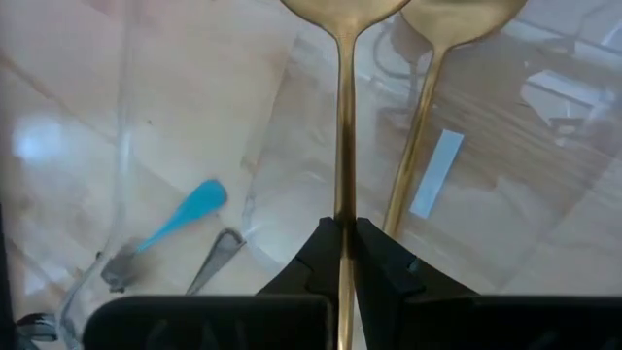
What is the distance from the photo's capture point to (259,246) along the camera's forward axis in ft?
0.699

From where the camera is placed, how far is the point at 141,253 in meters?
0.280

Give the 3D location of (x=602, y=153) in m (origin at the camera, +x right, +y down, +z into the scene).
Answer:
(0.111, -0.009, 0.119)

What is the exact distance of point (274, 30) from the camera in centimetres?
16.6

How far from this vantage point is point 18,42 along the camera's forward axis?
276 mm

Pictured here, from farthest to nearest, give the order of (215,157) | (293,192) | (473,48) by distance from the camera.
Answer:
(215,157), (293,192), (473,48)

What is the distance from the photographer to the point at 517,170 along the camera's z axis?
0.436 feet

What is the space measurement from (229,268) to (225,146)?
0.307 feet

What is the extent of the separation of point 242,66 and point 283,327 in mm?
170

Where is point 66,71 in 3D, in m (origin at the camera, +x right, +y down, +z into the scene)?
(-0.204, -0.087, 0.257)

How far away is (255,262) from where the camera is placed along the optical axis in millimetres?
219

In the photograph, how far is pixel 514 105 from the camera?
0.127m

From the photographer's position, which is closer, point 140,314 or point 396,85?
point 140,314

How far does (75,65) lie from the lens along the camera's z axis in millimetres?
250

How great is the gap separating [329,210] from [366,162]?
1.45 inches

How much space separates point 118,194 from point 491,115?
0.286 meters

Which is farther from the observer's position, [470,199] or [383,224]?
[383,224]
